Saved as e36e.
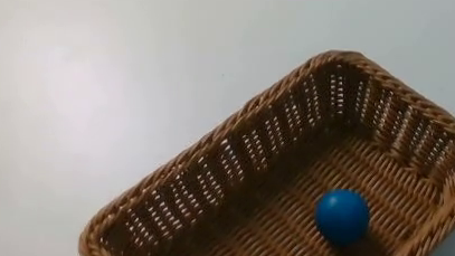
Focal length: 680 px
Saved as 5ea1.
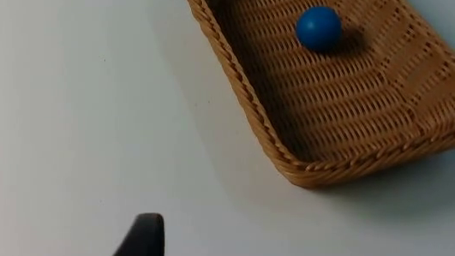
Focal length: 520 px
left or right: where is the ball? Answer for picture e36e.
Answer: Right
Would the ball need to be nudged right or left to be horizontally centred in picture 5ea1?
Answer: Left
